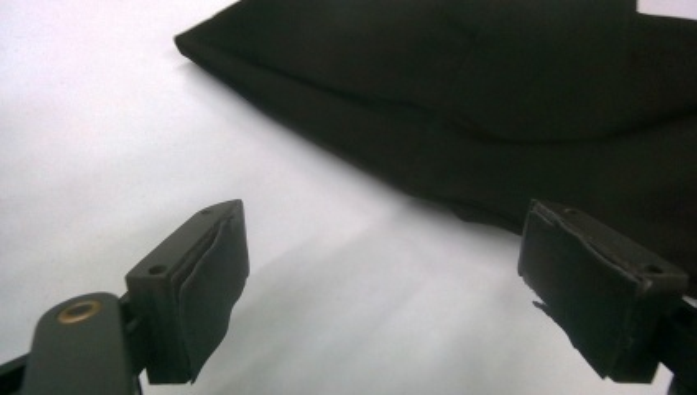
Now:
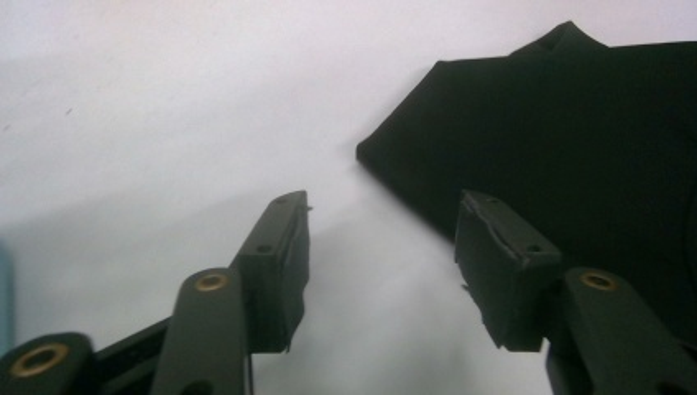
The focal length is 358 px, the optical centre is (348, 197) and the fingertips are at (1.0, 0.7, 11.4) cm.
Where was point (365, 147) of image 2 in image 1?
[192, 42]
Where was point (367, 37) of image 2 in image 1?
out of view
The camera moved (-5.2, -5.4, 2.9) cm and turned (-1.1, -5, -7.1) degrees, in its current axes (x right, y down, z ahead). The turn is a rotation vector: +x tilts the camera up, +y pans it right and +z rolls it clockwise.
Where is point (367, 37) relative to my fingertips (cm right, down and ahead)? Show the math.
In image 1: out of view, so can't triangulate
Depth: about 17.4 cm
Right of the camera = (x - centre x) * depth / focal length = (367 - 348) * 17.4 / 358 = 0.9 cm
Down from the camera = (y - centre y) * depth / focal length = (37 - 197) * 17.4 / 358 = -7.8 cm
Offset = (right, down, depth) - fingertips = (0.9, -7.8, 17.4) - (1.0, 0.7, 11.4) = (-0.1, -8.5, 6.0) cm
Would closing now pinch that exact spot? no
